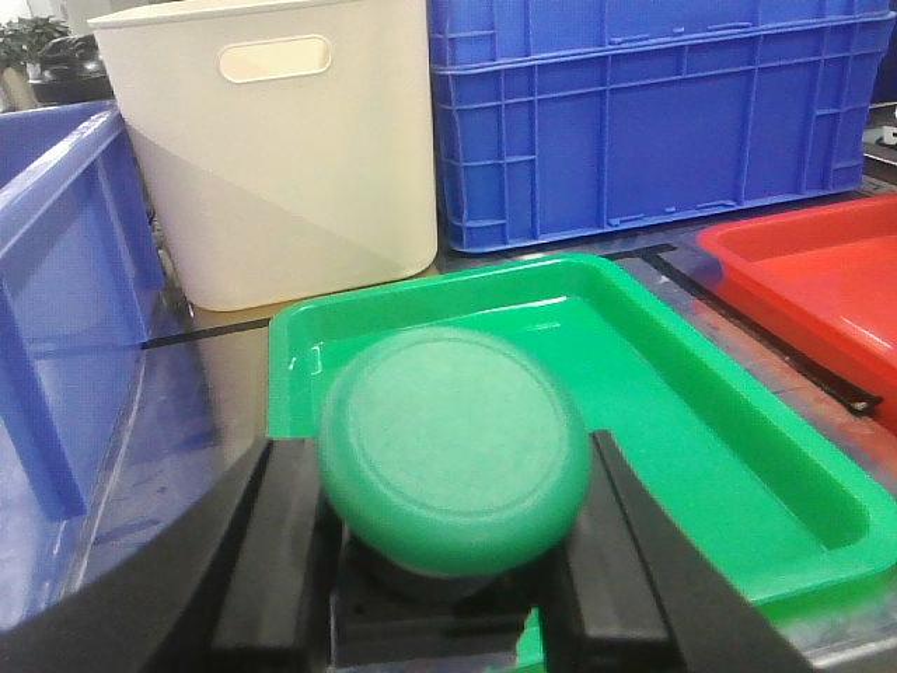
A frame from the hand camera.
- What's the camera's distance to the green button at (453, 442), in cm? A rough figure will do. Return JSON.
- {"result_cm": 9}
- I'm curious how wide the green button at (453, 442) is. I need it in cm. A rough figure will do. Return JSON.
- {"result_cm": 4}
